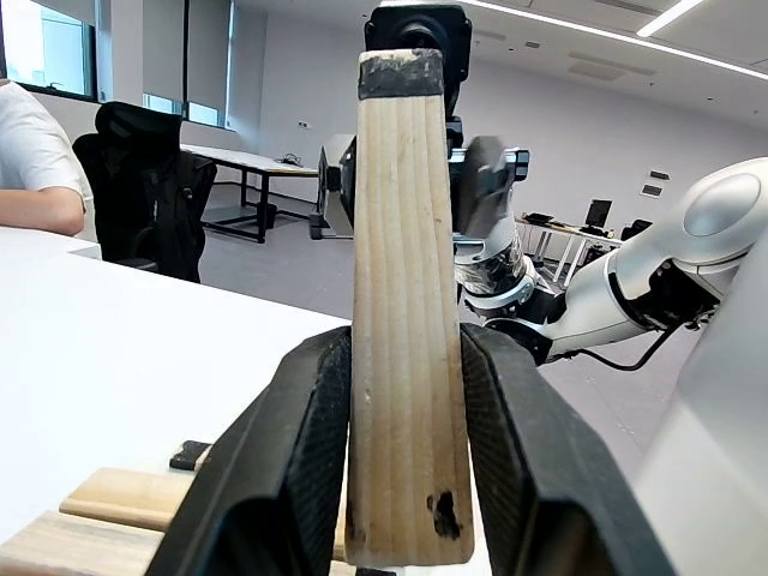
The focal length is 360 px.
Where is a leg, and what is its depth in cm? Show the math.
Pixel: (408, 299)
Endpoints: (353, 311), (456, 305)
Size in the image = √((456 − 353)² + (311 − 305)²) = 103 px
True size ≈ 2.7 cm
Distance = focal length × true size ÷ size in the image = 360 × 2.7 ÷ 103 = 9.4 cm
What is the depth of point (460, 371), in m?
0.086
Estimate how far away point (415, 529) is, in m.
0.078
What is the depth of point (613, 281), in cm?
31.8
